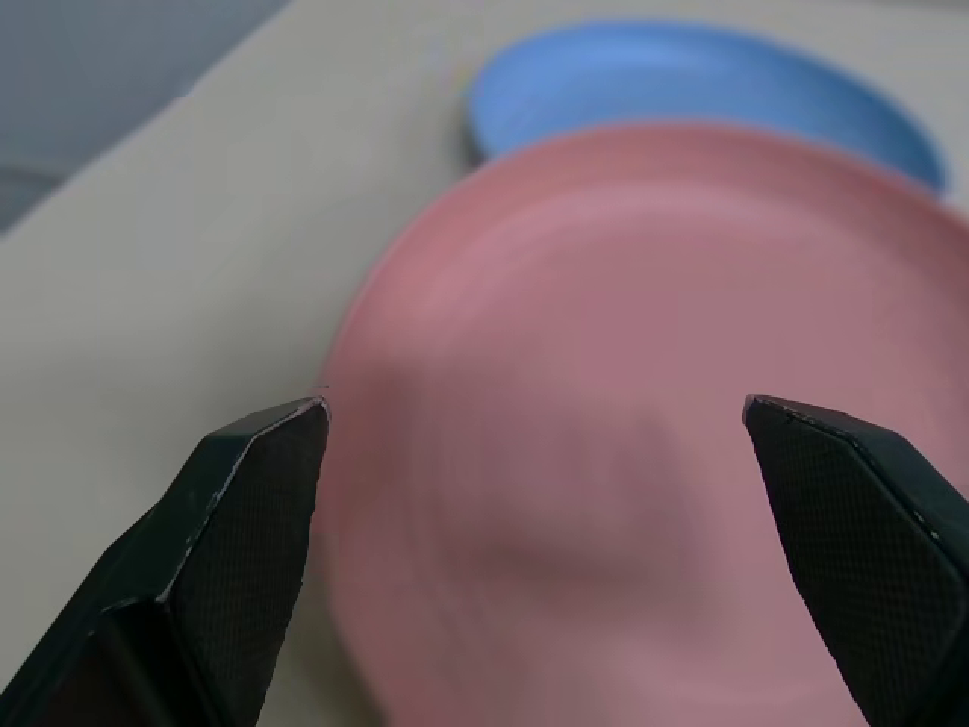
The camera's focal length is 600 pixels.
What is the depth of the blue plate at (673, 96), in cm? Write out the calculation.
Physical size ≈ 18.6 cm
Endpoints: (476, 81), (909, 115)
Size in pixels = √((909 - 476)² + (115 - 81)²) = 434 px
Distance from the camera = focal length × physical size / size in pixels = 600 × 18.6 / 434 = 25.7 cm
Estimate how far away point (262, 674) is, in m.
0.07
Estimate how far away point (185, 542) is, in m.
0.06
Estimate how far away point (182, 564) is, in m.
0.06
